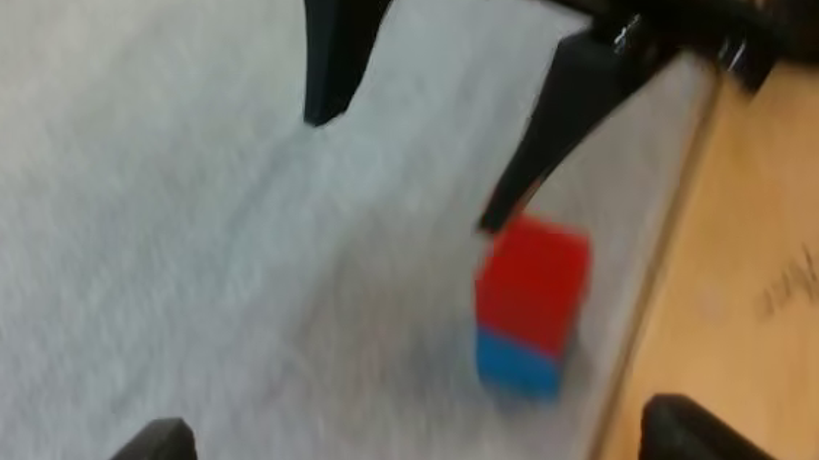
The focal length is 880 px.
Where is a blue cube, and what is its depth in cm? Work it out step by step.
Pixel: (519, 363)
Edges: (477, 353), (557, 386)
Size in the image = sqrt((557 - 477)^2 + (386 - 353)^2) = 87 px
Real size: about 3.8 cm
Distance = focal length * real size / size in the image = 880 * 3.8 / 87 = 38.4 cm
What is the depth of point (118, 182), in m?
0.516
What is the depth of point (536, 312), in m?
0.352
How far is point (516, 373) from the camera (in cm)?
40.0
